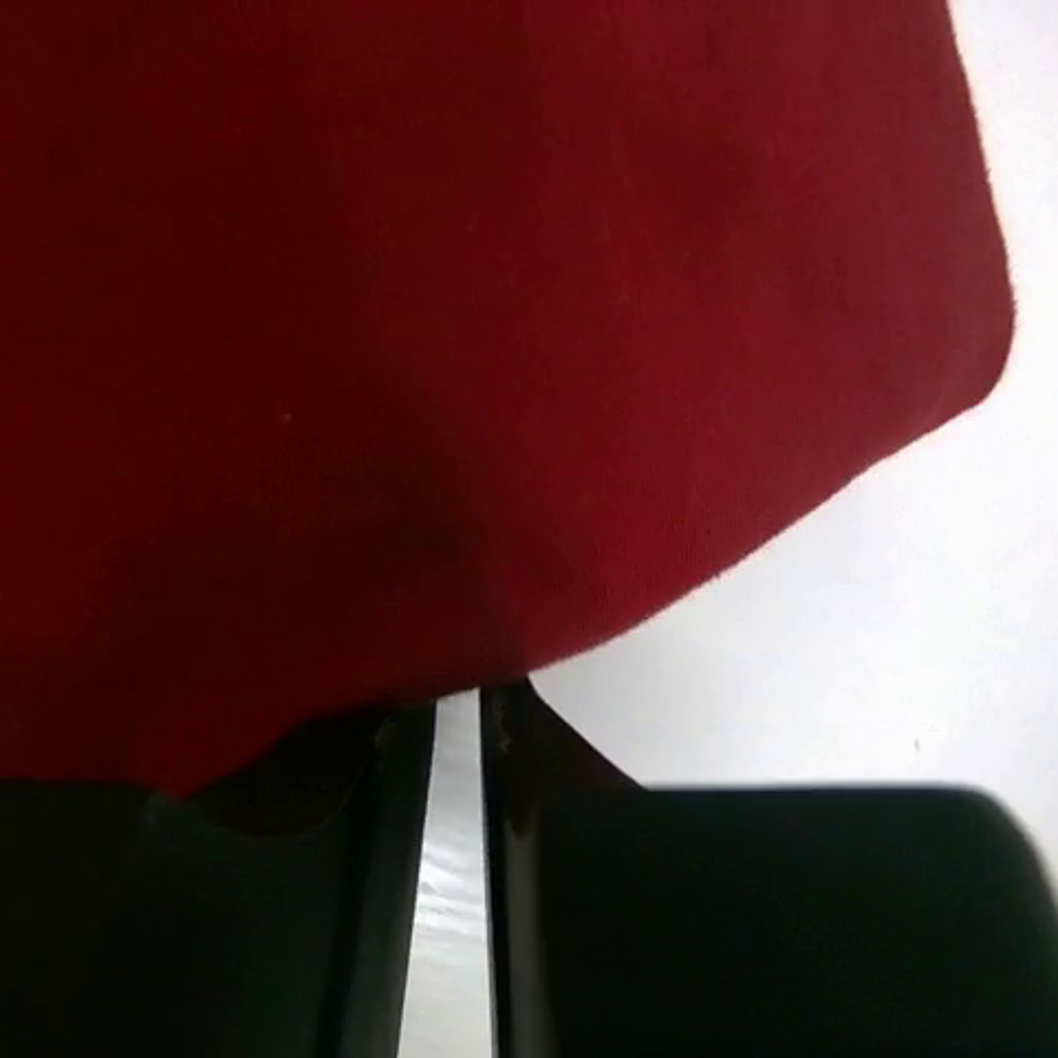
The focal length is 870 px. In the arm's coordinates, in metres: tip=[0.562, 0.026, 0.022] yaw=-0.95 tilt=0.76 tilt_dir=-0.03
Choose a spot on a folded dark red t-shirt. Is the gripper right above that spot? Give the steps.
Folded dark red t-shirt: pixel (336, 331)
Going straight down, the gripper lands at: (454, 633)
Offset right in the image ≈ -0.024 m
Offset up in the image ≈ 0.052 m
Image right, in the arm's axes = (cos(yaw), sin(yaw)) = (cos(-0.95), sin(-0.95)) = (0.582, -0.813)
Image up, in the arm's axes = (-sin(yaw), cos(yaw)) = (0.813, 0.582)
Move = offset right × image right + offset up × image up = -0.024 × (0.582, -0.813) + 0.052 × (0.813, 0.582) = (0.028, 0.050) m
New position = tip + move = (0.562, 0.026) + (0.028, 0.050) = (0.590, 0.076) m
Distance to move = √(0.028² + 0.050²) = 0.057 m
Lined up (within 0.02 m)? 0.057 ≥ 0.02, so no
